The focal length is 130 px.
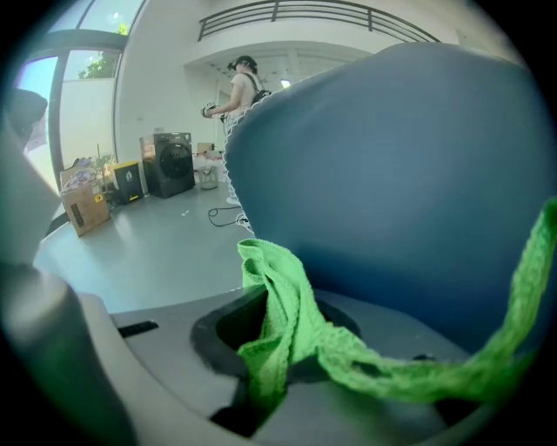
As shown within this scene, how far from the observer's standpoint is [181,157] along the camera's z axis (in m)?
1.488

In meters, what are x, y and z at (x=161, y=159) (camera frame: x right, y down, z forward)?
(-1.468, -0.761, 1.233)

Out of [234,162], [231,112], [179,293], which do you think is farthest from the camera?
[231,112]

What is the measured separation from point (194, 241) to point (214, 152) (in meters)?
2.751

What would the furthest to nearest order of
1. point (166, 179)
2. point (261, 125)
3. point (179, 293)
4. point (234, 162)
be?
point (166, 179) > point (179, 293) > point (234, 162) > point (261, 125)

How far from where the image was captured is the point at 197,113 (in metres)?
2.118

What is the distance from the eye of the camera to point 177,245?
0.789 metres

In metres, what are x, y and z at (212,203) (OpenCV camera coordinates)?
(-0.767, -0.199, 1.434)

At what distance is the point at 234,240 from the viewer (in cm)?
92.7

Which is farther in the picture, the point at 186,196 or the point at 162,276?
the point at 186,196

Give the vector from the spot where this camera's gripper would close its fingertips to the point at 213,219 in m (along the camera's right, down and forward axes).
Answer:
(-0.584, -0.057, 1.020)

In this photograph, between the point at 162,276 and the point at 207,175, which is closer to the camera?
the point at 162,276

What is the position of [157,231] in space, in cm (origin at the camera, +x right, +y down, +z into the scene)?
(-101.2, 9.2, 87.2)

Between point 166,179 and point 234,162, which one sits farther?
point 166,179

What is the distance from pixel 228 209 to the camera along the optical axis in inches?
52.96

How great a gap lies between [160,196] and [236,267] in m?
1.639

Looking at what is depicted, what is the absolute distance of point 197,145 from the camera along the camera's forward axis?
2510 millimetres

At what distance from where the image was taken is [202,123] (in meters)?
2.372

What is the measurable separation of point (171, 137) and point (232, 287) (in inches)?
74.95

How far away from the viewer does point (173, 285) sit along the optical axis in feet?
1.760

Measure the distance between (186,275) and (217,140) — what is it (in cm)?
370.7

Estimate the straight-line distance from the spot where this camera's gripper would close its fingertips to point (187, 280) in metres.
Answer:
0.724

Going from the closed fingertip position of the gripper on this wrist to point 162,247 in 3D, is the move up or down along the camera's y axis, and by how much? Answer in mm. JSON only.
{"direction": "down", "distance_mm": 141}

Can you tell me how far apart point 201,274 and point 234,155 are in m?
0.734

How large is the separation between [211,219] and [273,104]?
119.6cm

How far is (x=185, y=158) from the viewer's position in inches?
61.42
